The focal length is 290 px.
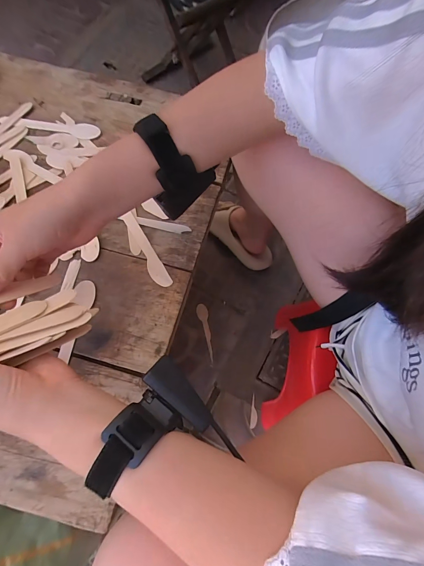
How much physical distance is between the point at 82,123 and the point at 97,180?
0.283 metres

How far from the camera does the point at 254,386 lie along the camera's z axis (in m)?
0.721

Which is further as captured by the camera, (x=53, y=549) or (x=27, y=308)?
(x=53, y=549)

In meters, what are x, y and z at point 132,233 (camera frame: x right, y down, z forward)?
(-0.106, -0.066, 0.397)

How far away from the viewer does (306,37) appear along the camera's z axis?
0.239 m

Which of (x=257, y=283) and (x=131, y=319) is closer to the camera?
(x=131, y=319)

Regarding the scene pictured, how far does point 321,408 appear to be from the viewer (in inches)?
14.81

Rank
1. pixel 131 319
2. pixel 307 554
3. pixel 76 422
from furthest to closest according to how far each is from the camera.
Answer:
pixel 131 319 → pixel 76 422 → pixel 307 554

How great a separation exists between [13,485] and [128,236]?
1.001 ft

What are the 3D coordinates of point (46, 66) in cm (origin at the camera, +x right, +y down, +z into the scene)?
(-28.0, -36.7, 50.4)

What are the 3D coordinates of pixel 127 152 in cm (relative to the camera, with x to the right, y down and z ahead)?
(-7.1, -10.9, 24.8)

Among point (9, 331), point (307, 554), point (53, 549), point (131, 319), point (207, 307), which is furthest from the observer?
point (207, 307)

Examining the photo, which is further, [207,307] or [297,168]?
[207,307]

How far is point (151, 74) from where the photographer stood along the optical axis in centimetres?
116.5

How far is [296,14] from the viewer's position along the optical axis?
2.045 feet

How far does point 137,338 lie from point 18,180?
11.36 inches

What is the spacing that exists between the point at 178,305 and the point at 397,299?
23.4 centimetres

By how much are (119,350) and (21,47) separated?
4.952 ft

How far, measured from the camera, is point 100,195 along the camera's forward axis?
0.828ft

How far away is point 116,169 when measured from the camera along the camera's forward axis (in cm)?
24.8

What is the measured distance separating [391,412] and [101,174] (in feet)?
1.180

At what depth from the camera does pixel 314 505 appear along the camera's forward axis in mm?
191

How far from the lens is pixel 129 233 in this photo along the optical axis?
0.397 m
